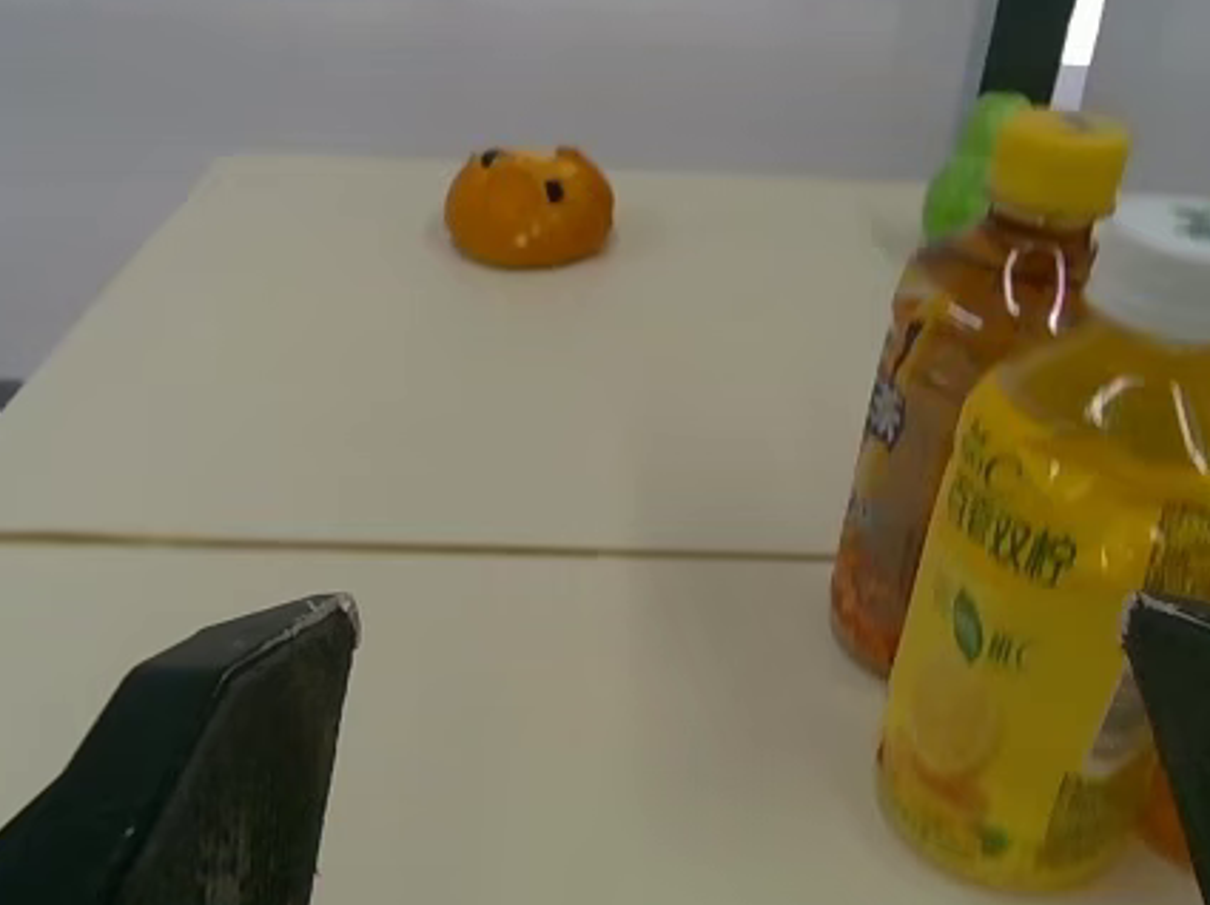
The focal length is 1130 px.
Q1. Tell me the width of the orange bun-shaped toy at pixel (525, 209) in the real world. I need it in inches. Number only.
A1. 2.2

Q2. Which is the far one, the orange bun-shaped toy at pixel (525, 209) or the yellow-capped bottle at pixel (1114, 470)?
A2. orange bun-shaped toy

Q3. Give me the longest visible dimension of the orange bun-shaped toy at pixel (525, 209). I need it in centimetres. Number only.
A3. 8.2

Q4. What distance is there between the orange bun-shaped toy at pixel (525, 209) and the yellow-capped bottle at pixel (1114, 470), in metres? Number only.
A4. 0.382

